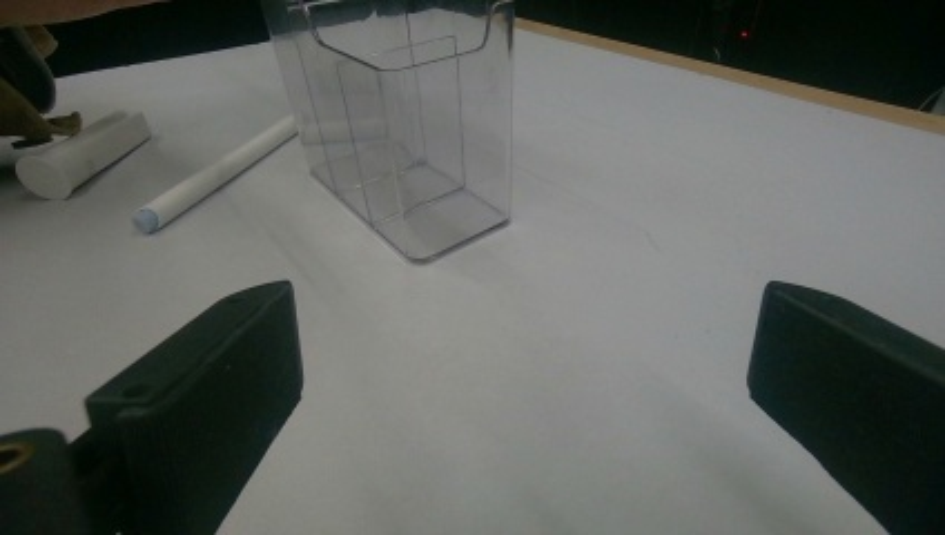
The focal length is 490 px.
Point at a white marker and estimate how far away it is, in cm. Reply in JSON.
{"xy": [54, 172], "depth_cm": 27.1}
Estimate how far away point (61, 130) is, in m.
0.31
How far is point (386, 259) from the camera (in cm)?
22.5
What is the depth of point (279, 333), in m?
0.07
